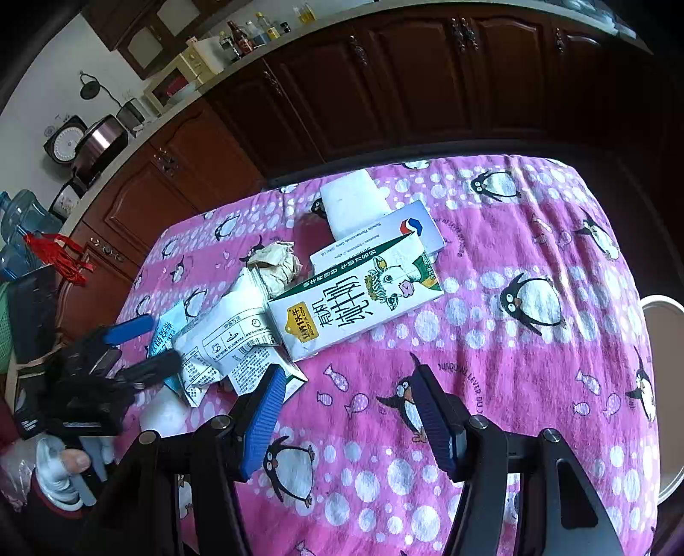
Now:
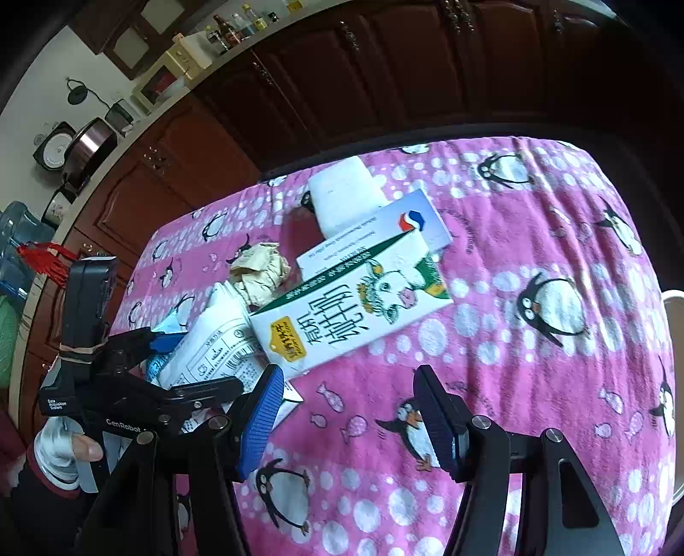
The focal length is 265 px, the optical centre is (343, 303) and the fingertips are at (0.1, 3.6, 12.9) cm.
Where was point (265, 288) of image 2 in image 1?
[280, 282]
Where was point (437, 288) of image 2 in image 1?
[431, 281]
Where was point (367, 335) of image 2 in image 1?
[371, 319]
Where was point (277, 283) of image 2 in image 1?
[290, 279]
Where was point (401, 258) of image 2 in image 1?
[402, 256]
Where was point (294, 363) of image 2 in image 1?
[306, 343]
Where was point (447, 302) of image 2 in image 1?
[439, 293]
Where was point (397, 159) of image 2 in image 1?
[400, 173]
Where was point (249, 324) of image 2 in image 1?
[267, 310]
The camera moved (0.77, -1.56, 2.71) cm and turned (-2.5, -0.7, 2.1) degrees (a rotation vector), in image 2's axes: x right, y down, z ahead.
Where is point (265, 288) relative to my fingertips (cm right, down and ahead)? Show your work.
Same point in image 1: (280, 282)
Lens distortion: small
Without the rotation = (280, 282) rotated by (2.5, 0.7, -2.1) degrees = (282, 273)
Disparity in x = 282 - 265 = 17 px
Pixels from centre = 282 - 343 = -61 px
Depth = (focal length · move right - pixels from centre · move ahead) / disparity = (265 · 0.77 - (-61) · 2.71) / 17 = (204.05 - (-165.31)) / 17 = 369.36 / 17 = 21.7 cm
Right of the camera ≈ -6.6 cm
Down from the camera ≈ -1.3 cm
Offset = (right, down, depth) - fingertips = (-6.6, -1.3, 21.7) - (0.1, 3.6, 12.9) = (-6.7, -4.9, 8.8) cm
Between the fingers? no
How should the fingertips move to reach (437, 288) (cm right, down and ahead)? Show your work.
Same point in image 1: (431, 281)
Lens distortion: small
Without the rotation = (431, 281) rotated by (2.5, 0.7, -2.1) degrees = (434, 266)
Disparity in y = 266 - 288 = -22 px
Pixels from centre = 266 - 303 = -37 px
Depth = (focal length · move down - pixels from centre · move ahead) / disparity = (265 · (-1.56) - (-37) · 2.71) / (-22) = (-413.4 - (-100.27)) / (-22) = -313.13 / (-22) = 14.2 cm
Right of the camera ≈ 5.2 cm
Down from the camera ≈ -0.8 cm
Offset = (right, down, depth) - fingertips = (5.2, -0.8, 14.2) - (0.1, 3.6, 12.9) = (5.1, -4.4, 1.3) cm
Between the fingers? no
